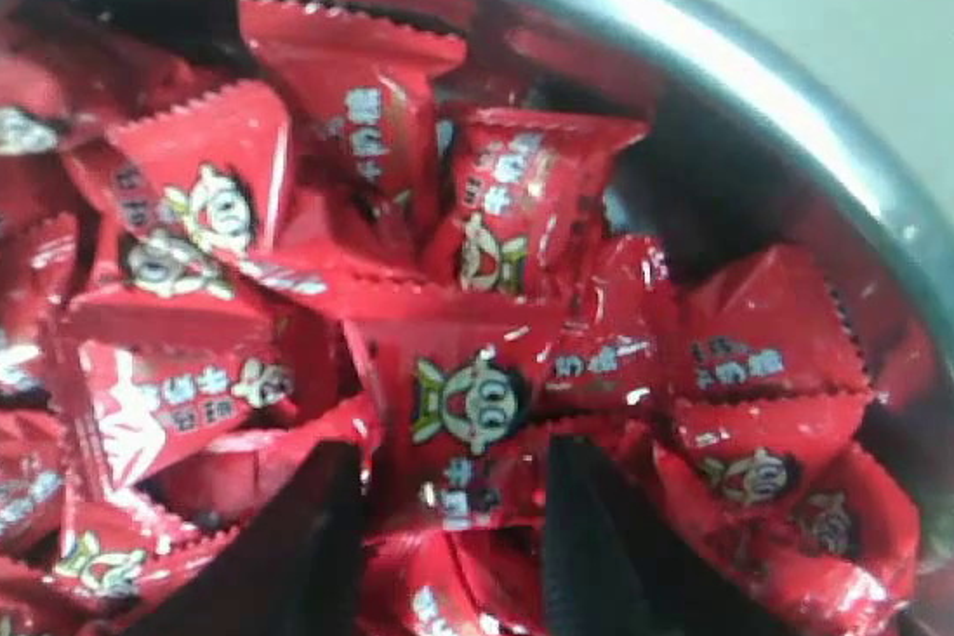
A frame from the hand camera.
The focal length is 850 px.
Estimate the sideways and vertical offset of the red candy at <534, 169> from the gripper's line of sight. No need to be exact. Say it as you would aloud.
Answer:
Eleven millimetres to the right / forty-four millimetres up.
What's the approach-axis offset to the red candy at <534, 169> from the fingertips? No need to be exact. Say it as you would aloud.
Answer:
Thirteen millimetres.
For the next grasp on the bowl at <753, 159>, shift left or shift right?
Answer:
Right.
